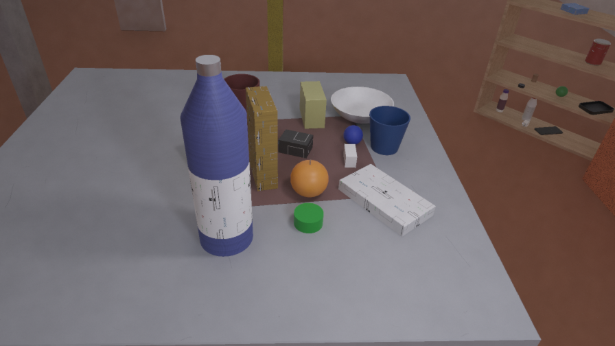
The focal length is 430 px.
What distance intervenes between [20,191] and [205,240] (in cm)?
39.1

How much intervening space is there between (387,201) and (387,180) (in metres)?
0.060

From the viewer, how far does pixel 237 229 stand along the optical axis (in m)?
0.668

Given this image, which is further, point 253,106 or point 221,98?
point 253,106

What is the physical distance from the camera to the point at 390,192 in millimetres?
796

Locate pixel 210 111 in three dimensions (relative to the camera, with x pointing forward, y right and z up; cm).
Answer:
(54.7, -12.2, 7.7)

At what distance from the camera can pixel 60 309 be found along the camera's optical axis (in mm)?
605

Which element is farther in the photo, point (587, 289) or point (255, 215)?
point (587, 289)

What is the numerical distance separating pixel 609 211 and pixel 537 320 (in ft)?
2.635

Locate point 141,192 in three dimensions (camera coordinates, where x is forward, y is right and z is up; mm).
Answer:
(808, -308, -36)

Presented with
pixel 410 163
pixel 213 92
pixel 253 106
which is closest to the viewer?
pixel 213 92

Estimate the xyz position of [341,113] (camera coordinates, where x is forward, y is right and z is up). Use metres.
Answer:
(1.005, 0.079, 0.137)

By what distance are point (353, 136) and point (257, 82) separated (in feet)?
0.816

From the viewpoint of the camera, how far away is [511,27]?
7.867 ft

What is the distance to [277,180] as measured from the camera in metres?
0.818

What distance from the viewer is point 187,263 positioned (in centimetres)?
67.8

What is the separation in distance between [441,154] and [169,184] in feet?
1.873

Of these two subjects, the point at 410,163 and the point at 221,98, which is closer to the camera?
the point at 221,98

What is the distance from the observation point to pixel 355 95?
43.32 inches

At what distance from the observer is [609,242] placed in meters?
1.782

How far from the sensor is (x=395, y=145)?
3.014 ft

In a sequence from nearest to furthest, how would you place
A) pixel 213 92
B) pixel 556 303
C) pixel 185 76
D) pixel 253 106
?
pixel 213 92
pixel 253 106
pixel 185 76
pixel 556 303

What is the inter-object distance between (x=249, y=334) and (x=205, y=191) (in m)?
0.204
